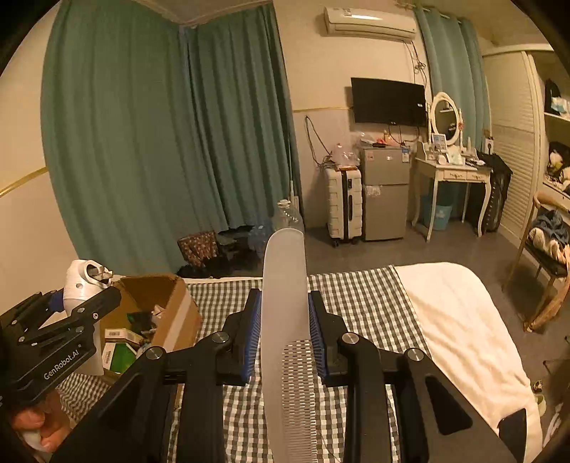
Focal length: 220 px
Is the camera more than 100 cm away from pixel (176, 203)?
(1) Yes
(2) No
1
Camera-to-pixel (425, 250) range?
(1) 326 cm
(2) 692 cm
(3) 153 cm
3
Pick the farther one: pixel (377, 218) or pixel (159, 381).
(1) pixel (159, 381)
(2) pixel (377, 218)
2
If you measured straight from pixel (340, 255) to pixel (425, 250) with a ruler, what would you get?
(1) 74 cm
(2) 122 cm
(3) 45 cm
1
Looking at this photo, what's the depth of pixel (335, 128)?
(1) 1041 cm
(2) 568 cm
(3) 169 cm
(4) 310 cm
3
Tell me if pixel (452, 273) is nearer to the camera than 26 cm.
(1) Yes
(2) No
2
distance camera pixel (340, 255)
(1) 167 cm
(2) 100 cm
1
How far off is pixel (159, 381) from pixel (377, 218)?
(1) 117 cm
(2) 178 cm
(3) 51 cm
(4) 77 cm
2
